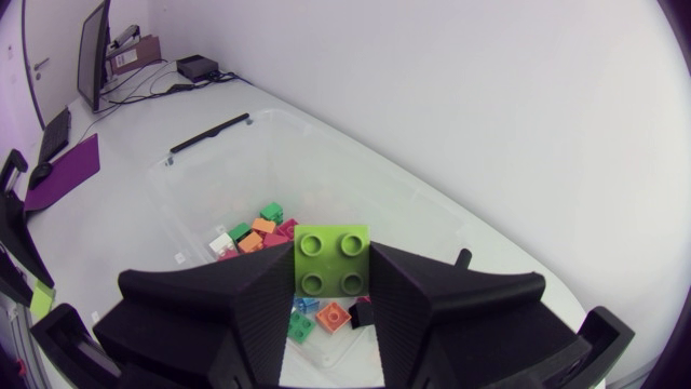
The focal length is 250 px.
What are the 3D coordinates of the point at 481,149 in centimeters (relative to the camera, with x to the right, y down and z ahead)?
(27.8, -6.2, 41.0)

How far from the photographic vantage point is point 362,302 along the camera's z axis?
27.6 cm

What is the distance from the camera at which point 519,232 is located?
1.356ft

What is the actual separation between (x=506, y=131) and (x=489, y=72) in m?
0.108

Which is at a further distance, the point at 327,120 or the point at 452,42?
the point at 327,120

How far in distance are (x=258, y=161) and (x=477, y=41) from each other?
1.327ft

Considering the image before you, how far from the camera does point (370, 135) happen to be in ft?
1.881

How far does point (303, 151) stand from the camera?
29.3 centimetres

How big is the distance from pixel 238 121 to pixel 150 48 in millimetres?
2095

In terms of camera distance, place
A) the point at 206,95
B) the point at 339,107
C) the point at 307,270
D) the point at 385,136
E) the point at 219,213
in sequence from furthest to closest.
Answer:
the point at 206,95 → the point at 339,107 → the point at 385,136 → the point at 219,213 → the point at 307,270

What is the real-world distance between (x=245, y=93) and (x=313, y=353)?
0.742 m

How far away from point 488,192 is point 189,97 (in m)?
0.893

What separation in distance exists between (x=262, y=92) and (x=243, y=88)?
0.276 feet

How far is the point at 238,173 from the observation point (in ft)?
0.990

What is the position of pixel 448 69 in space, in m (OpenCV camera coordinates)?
(0.205, -0.205, 0.380)

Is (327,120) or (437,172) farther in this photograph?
(327,120)

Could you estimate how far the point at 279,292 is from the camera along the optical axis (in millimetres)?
71

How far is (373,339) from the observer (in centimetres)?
27.0

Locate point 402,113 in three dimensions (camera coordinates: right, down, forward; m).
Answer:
(0.140, -0.144, 0.493)

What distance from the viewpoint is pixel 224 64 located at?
33.76 inches

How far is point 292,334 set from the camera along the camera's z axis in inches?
9.65

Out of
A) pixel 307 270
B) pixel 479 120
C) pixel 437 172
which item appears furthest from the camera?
pixel 437 172

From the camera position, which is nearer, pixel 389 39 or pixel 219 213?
pixel 219 213
